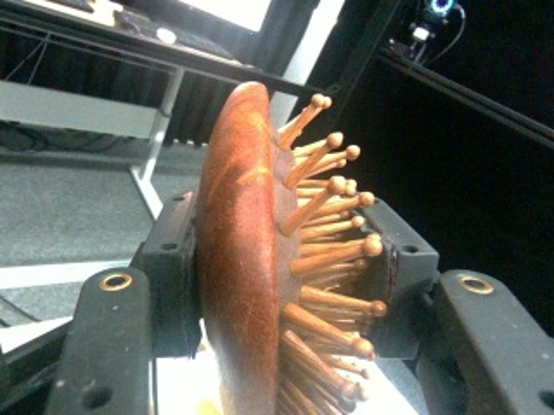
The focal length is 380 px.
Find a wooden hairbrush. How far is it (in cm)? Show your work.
Pixel: (295, 332)
Edge pixels: (197, 253), (379, 243)
Span in pixels = √((379 − 197)² + (253 − 243)²) = 182 px
Actual span ≈ 4.0 cm
Distance = focal length × actual span ÷ span in pixels = 380 × 4.0 ÷ 182 = 8.4 cm
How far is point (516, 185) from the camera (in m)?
0.959
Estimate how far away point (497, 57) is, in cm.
100.2
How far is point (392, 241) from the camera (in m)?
0.083
